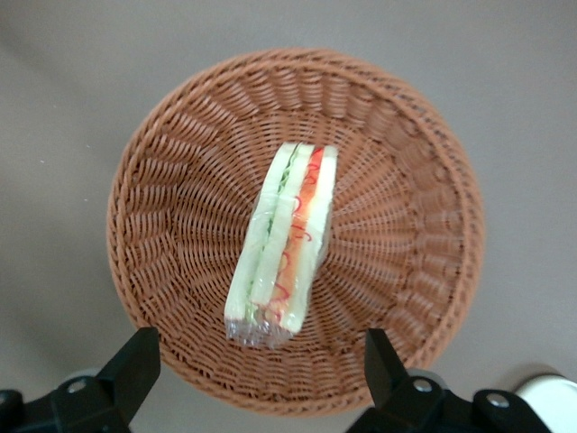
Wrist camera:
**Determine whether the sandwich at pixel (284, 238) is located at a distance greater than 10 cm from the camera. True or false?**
True.

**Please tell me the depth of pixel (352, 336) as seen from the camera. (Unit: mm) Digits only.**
320

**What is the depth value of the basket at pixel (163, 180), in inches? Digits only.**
11.7

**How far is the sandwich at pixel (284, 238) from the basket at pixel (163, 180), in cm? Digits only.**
14.3

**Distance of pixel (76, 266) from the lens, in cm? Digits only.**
34.2

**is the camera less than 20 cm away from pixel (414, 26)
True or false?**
False.

